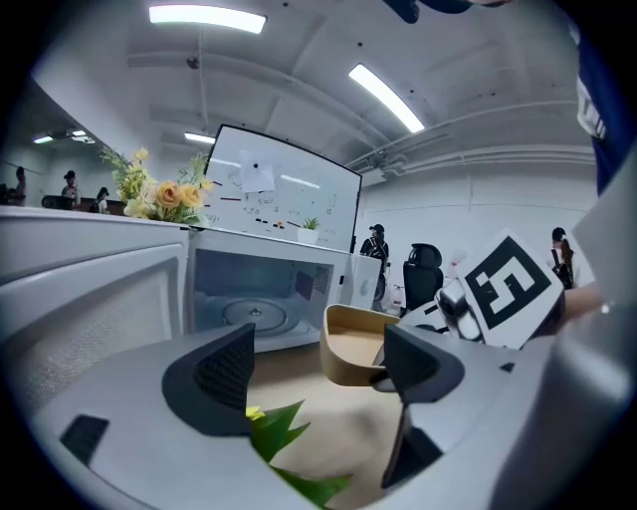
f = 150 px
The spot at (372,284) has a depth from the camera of 38.6 centimeters.
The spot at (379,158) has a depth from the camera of 275.5 centimeters.
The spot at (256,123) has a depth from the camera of 248.9 centimeters.
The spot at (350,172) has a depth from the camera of 121.4 centimeters.
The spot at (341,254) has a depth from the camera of 35.9 centimeters.
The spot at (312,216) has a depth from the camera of 108.9 centimeters.
